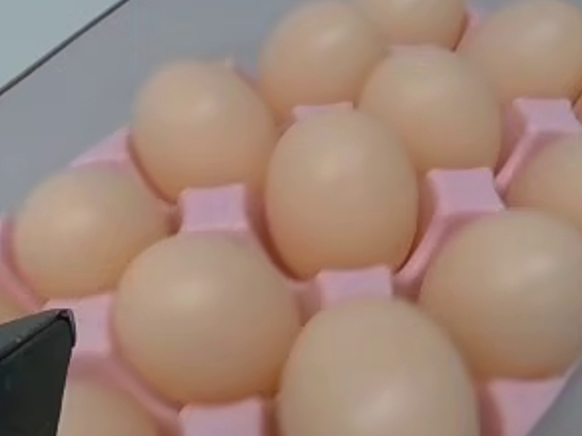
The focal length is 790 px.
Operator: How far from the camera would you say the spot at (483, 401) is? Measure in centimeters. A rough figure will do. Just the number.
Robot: 16
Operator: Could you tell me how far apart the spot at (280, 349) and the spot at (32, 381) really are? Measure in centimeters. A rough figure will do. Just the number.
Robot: 9
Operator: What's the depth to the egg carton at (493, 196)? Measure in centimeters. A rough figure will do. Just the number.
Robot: 20
